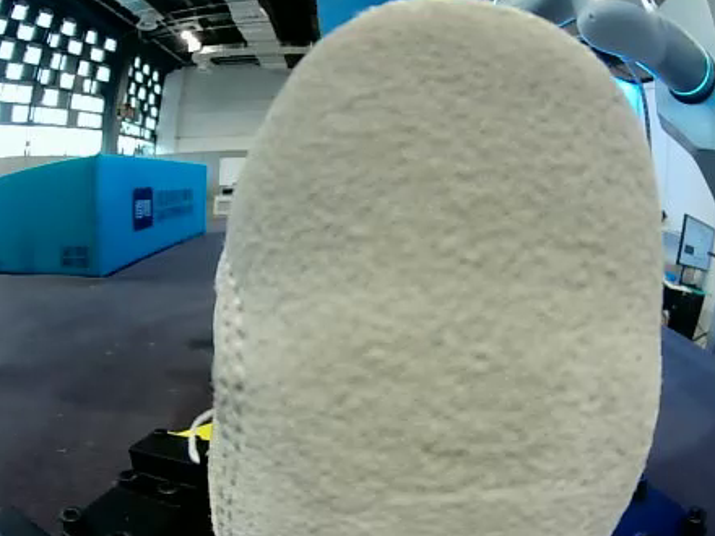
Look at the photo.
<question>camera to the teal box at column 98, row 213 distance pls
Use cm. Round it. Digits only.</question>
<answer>30</answer>
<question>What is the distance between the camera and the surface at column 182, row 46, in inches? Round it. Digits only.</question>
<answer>213</answer>
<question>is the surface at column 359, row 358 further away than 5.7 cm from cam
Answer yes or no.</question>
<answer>no</answer>
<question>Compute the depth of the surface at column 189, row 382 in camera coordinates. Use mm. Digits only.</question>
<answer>161</answer>
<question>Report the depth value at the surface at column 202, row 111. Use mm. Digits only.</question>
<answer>6112</answer>
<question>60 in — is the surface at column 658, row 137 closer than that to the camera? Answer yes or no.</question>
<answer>no</answer>
